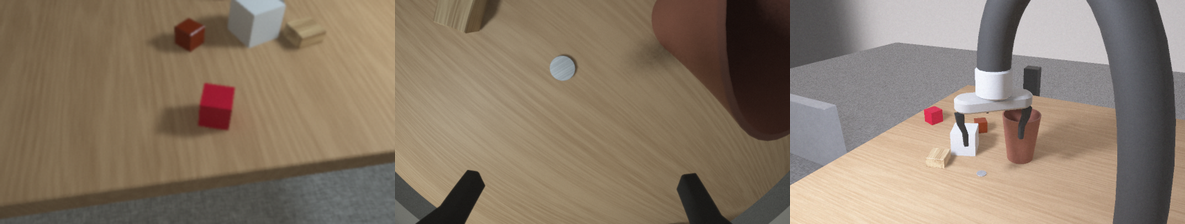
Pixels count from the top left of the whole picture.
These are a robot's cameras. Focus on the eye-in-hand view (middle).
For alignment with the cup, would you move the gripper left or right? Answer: right
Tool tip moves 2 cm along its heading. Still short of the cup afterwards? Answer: yes
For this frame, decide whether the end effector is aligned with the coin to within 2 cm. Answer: no
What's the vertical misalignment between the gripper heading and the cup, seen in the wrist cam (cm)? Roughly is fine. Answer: 6 cm up
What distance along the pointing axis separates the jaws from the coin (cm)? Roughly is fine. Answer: 9 cm
